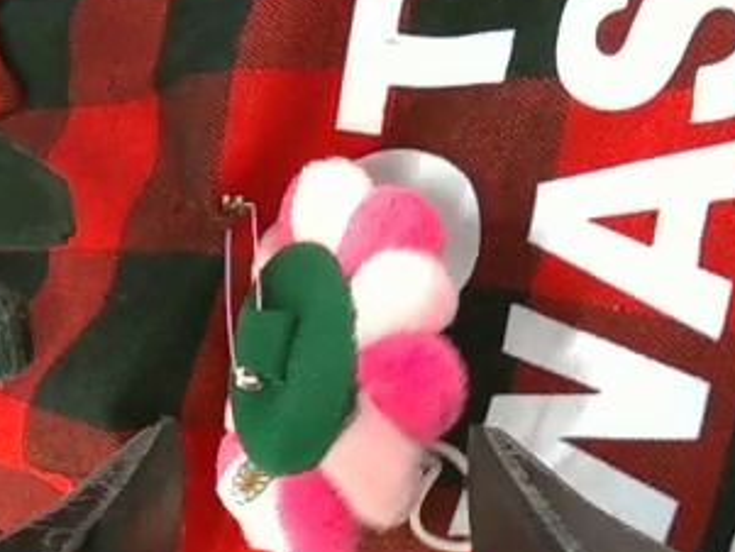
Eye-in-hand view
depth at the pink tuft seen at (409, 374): 15.3 centimeters
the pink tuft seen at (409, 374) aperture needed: 1.8 centimeters
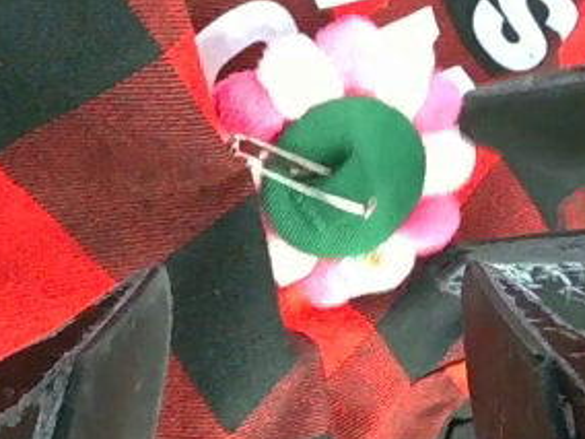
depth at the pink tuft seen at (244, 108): 17.6 centimeters
